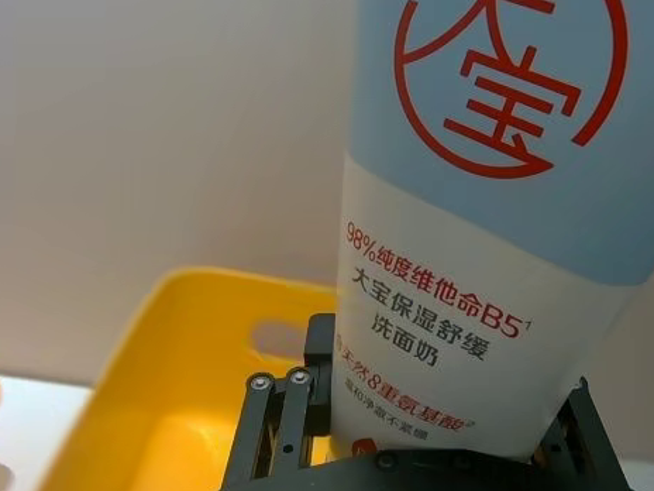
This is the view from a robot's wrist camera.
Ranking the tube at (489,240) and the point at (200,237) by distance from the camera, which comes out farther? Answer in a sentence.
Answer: The point at (200,237) is farther.
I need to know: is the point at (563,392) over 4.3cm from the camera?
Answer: Yes
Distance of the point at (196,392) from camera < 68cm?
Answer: Yes
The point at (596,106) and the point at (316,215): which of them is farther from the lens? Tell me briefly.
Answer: the point at (316,215)
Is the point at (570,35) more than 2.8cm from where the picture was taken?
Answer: Yes
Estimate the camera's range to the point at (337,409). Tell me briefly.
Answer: 14.1cm or so.
